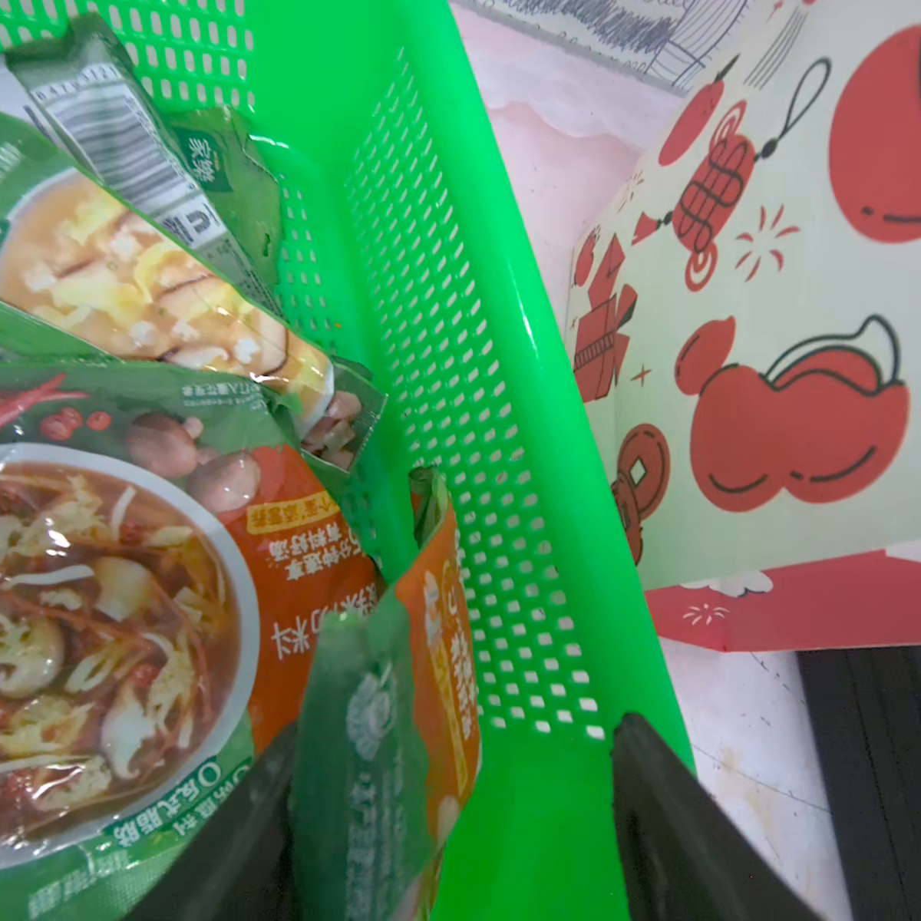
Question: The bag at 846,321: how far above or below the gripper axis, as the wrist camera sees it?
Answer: 5.8 cm up.

